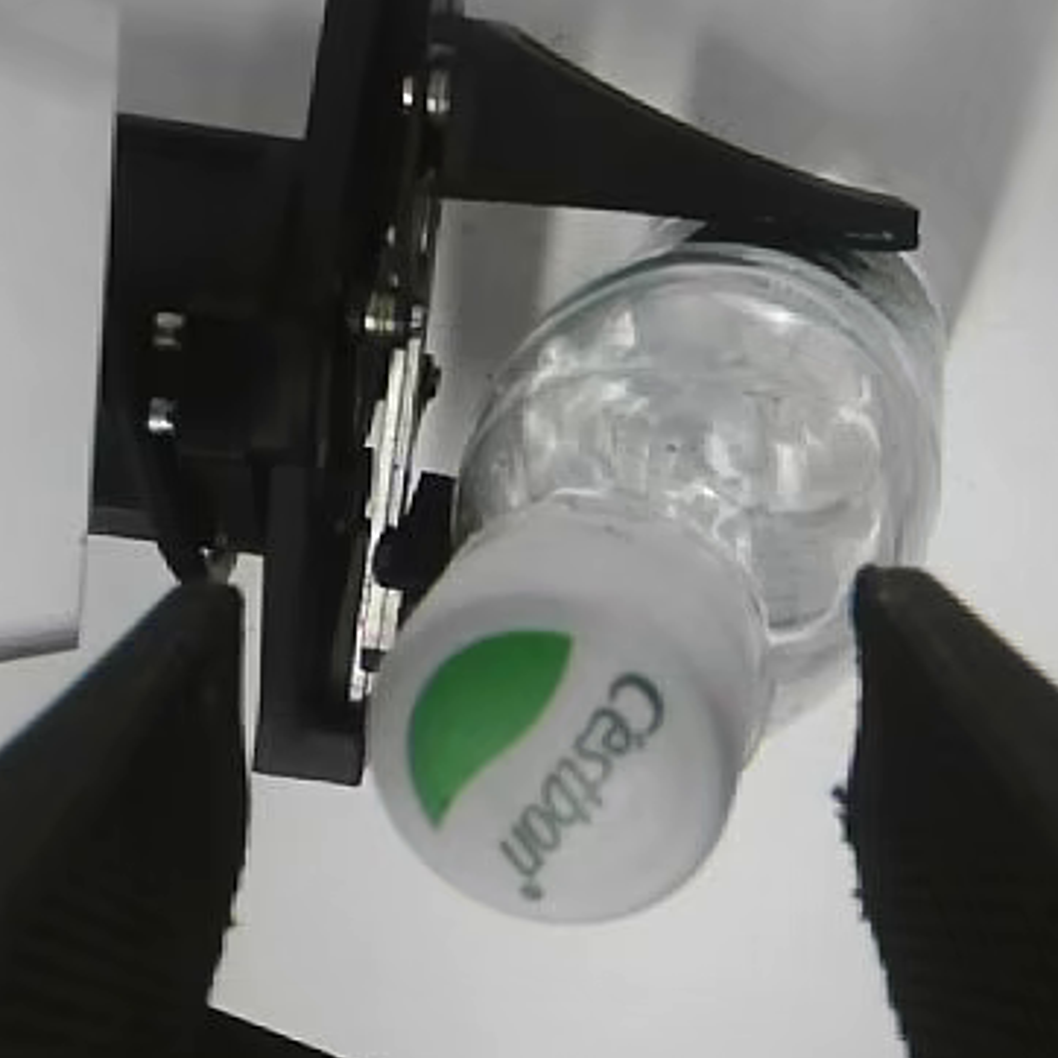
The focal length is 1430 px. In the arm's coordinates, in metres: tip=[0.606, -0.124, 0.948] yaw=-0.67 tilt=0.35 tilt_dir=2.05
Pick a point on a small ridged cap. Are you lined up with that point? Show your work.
Small ridged cap: at (565, 749)
Where the gripper would land: (548, 690)
Error right in the image ~ 0.003 m
Error up in the image ~ -0.001 m
Image right, in the arm's axes = (cos(yaw), sin(yaw)) = (cos(-0.67), sin(-0.67)) = (0.784, -0.621)
Image up, in the arm's axes = (-sin(yaw), cos(yaw)) = (0.621, 0.784)
Move = error right * image right + error up * image up = 0.003 * (0.784, -0.621) + (-0.001) * (0.621, 0.784) = (0.002, -0.003) m
New position = tip + move = (0.606, -0.124) + (0.002, -0.003) = (0.608, -0.127) m
Distance to move = sqrt(0.002**2 + (-0.003)**2) = 0.004 m
Lined up (within 0.02 m)? 0.004 < 0.02, so yes
